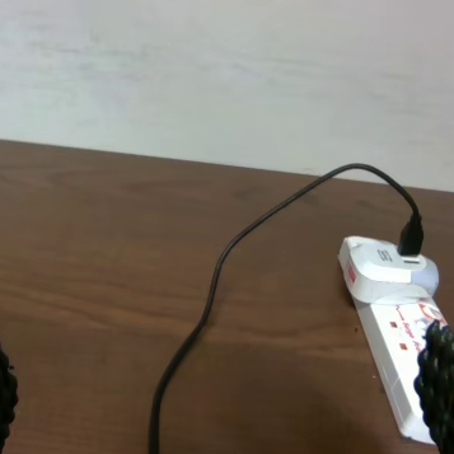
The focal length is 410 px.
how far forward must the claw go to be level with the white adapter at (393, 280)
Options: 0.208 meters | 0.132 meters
0.208 meters
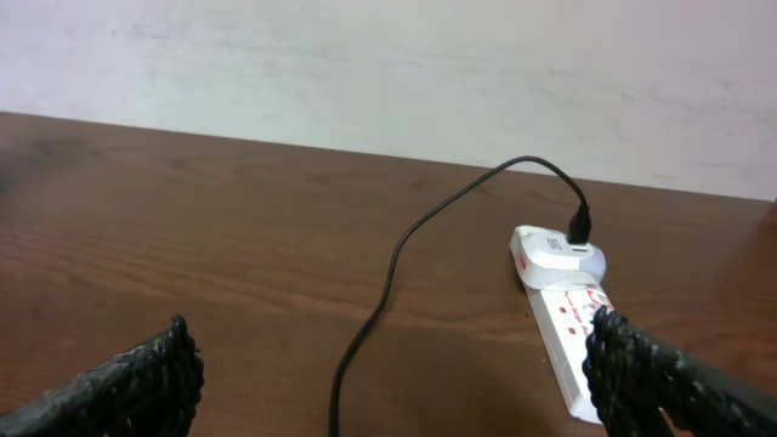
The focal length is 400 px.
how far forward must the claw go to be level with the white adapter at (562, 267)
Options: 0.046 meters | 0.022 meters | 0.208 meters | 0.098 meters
0.208 meters
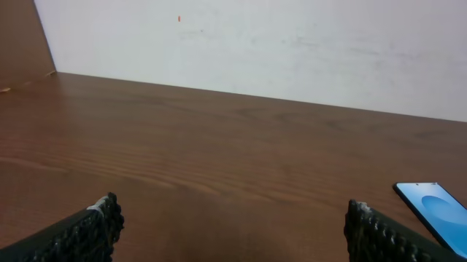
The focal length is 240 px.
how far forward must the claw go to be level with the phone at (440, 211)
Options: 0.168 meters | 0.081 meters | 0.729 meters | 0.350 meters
0.168 meters
